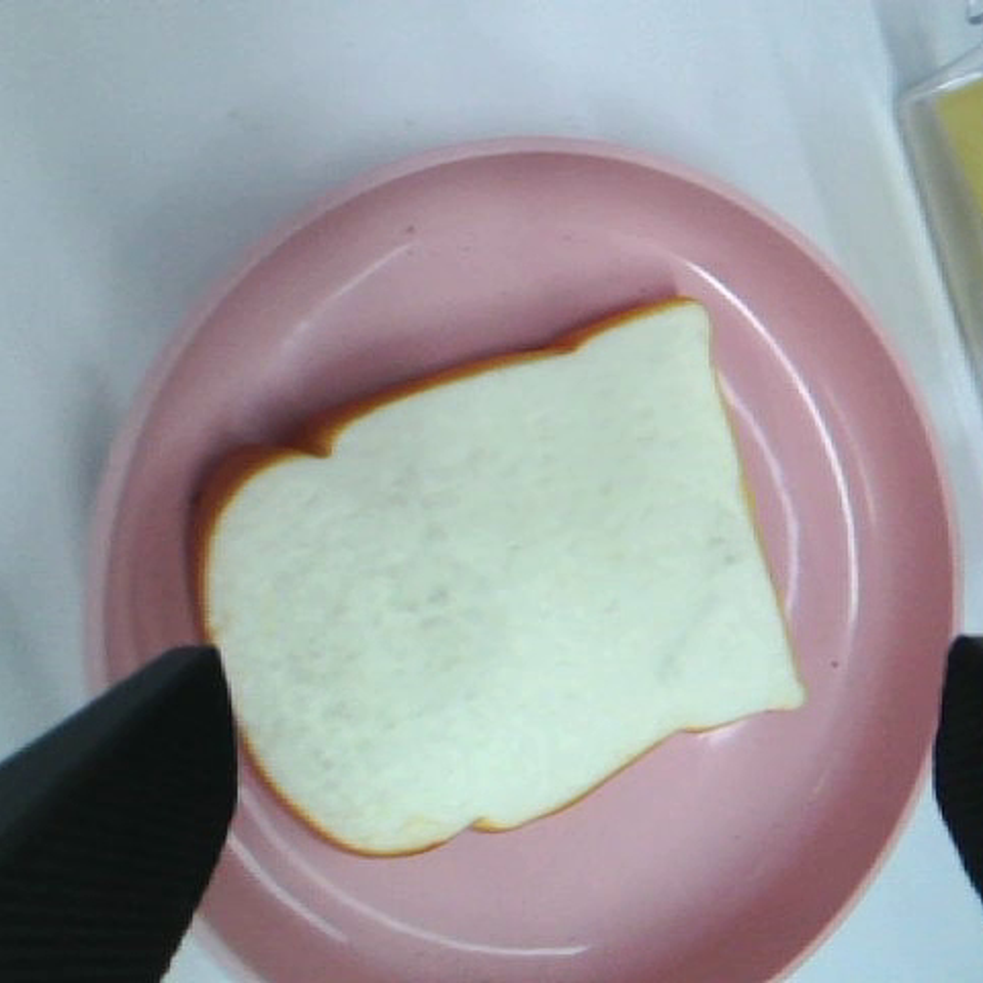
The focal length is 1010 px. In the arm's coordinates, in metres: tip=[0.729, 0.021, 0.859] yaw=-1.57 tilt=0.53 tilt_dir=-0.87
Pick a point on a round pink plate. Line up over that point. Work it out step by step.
Round pink plate: pixel (713, 861)
Where the gripper would land: (377, 579)
Gap right in the picture ≈ 0.095 m
Gap up in the picture ≈ -0.082 m
Picture right, in the arm's axes = (cos(yaw), sin(yaw)) = (cos(-1.57), sin(-1.57)) = (0.001, -1.000)
Picture up, in the arm's axes = (-sin(yaw), cos(yaw)) = (1.000, 0.001)
Move = gap right × picture right + gap up × picture up = 0.095 × (0.001, -1.000) + (-0.082) × (1.000, 0.001) = (-0.082, -0.095) m
New position = tip + move = (0.729, 0.021) + (-0.082, -0.095) = (0.647, -0.074) m
Length of the move = √((-0.082)² + (-0.095)²) = 0.125 m
Lined up to begin with (within 0.02 m)? 0.125 ≥ 0.02, so no
